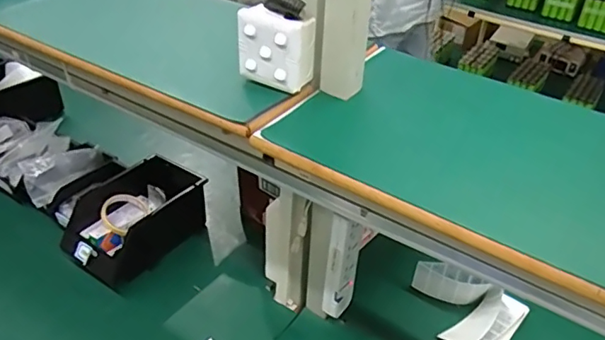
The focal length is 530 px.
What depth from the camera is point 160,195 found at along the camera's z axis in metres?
1.154

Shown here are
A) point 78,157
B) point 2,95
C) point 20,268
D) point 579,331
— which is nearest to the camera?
point 579,331

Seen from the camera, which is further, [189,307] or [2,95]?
[2,95]

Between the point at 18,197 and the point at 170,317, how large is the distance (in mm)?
537

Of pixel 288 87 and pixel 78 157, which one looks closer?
pixel 288 87

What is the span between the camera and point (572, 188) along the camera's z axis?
1.938ft

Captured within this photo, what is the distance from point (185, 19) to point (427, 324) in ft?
3.036

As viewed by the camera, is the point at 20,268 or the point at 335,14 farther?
the point at 20,268

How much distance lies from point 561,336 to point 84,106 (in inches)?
52.53

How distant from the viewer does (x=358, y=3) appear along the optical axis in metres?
0.597

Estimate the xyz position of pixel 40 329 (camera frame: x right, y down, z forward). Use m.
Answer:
(-0.452, 0.275, 0.917)

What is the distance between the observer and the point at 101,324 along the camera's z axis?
93.8 cm

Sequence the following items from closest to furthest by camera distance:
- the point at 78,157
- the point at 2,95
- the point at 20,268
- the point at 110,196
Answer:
the point at 20,268 < the point at 110,196 < the point at 78,157 < the point at 2,95

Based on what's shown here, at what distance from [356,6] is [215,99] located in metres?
1.030

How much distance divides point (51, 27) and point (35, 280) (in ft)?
1.616

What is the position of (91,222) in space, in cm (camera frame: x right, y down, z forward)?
(-41.7, 10.4, 105.5)

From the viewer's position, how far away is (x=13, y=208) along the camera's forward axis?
1.220 m

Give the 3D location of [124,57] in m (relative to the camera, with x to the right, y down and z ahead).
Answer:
(-0.432, -0.274, 1.306)

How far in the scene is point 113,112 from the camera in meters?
1.461

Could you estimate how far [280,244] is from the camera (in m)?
0.884

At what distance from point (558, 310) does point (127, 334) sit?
0.719 m

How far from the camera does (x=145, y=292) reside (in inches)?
39.02

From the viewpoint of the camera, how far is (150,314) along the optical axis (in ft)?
3.136
